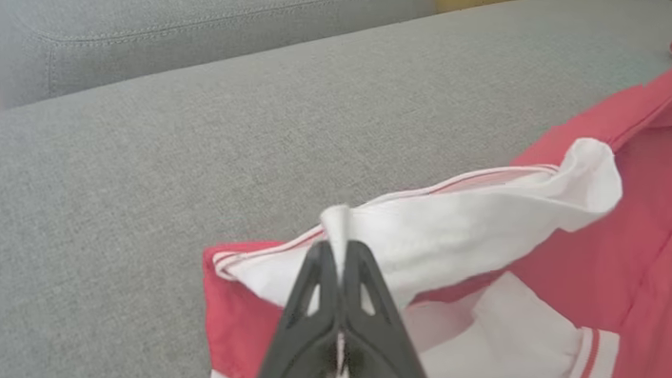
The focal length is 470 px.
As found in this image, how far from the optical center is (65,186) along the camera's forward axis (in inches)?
10.16

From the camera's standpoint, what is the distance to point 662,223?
0.922 ft

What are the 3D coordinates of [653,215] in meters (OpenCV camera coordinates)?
(0.197, 0.016, 0.284)

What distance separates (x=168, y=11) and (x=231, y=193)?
310 millimetres

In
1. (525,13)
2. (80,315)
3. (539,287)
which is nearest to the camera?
(80,315)

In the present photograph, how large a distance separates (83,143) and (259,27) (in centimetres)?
29.6

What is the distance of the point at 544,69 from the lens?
1.343 ft

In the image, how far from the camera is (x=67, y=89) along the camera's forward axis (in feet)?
1.489

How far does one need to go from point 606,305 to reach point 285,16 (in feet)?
1.477

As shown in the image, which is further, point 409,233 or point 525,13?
point 525,13

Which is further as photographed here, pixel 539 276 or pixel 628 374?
pixel 539 276

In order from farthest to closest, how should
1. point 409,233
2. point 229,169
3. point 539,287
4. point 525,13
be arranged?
point 525,13 > point 229,169 > point 539,287 > point 409,233

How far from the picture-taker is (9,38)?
0.472 m

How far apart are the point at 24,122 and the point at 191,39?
0.751 feet

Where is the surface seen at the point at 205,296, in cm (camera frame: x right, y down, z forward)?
(-6.1, 5.0, 21.5)

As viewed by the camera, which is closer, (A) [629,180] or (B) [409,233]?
(B) [409,233]

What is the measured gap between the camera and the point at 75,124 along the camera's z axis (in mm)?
303

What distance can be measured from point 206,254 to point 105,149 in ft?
0.376

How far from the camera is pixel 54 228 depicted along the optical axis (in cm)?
23.6

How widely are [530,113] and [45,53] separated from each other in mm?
441

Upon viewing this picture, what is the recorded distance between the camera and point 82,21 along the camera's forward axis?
0.456 meters

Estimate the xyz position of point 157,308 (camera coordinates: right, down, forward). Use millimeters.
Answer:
(-81, 55, 209)

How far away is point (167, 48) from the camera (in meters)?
0.481
